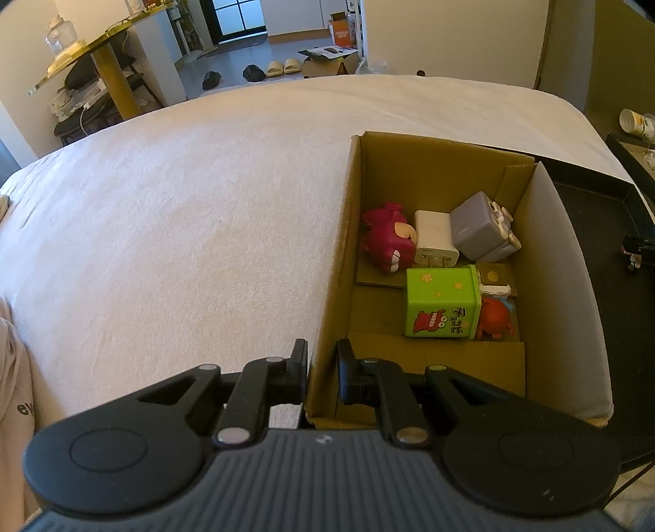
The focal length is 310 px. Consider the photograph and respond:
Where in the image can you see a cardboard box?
[348,229]

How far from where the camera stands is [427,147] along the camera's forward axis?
0.196 meters

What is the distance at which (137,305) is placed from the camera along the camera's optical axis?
26.0 cm

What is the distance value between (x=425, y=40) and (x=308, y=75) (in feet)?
1.844

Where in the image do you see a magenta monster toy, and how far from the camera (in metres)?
[387,237], 0.210 metres

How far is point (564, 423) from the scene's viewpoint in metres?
0.052

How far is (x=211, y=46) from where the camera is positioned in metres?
2.177

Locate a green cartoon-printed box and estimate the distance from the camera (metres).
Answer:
(442, 303), 0.171 metres

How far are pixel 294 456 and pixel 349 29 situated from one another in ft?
6.699

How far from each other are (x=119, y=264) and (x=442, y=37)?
1.452 meters

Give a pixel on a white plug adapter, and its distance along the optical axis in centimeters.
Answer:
(434, 237), 22.3 centimeters

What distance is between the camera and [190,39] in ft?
6.594

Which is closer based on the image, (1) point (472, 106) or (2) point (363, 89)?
(1) point (472, 106)

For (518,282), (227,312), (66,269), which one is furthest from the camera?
(66,269)

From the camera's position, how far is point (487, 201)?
0.680 ft

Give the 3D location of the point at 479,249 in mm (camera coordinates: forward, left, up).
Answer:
(209, -116, 20)

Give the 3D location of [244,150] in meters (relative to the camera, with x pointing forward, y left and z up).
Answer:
(0.375, 0.108, 0.167)

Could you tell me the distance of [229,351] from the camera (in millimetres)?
224

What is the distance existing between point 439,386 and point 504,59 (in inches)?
63.00

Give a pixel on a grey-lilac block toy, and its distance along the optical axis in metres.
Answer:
(483,233), 0.199 metres

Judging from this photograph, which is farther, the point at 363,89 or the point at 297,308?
the point at 363,89

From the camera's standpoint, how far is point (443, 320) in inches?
6.89
